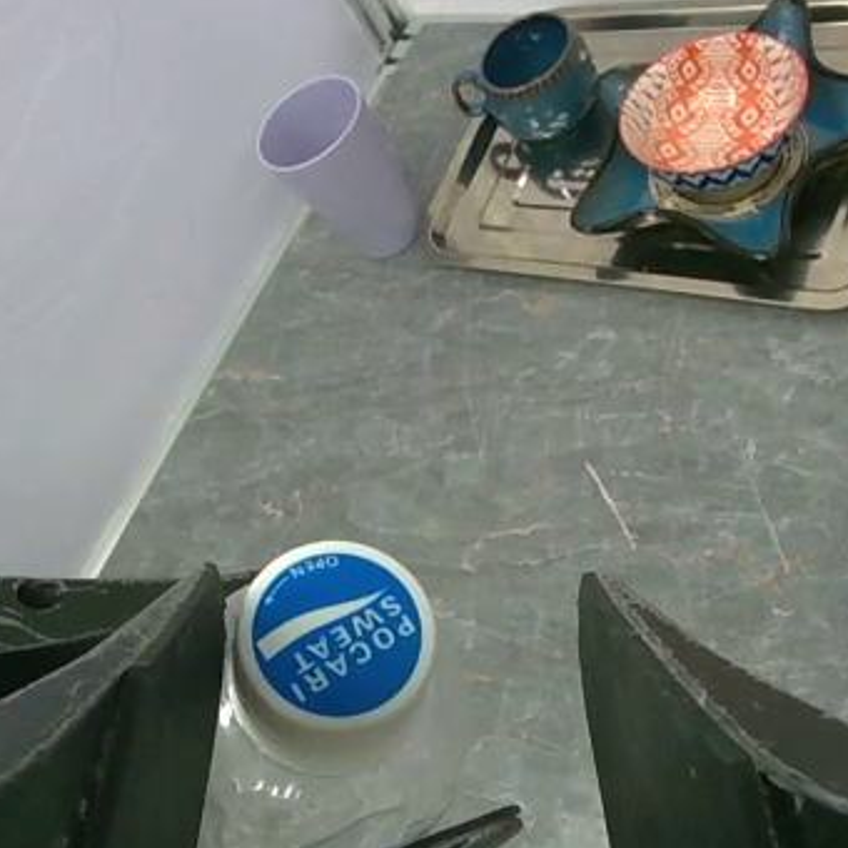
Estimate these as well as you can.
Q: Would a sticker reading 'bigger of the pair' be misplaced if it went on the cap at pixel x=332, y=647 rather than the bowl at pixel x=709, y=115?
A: yes
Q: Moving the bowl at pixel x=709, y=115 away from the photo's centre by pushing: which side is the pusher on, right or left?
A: left
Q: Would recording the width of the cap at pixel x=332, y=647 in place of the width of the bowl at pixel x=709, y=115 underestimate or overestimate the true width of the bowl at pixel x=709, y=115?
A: underestimate
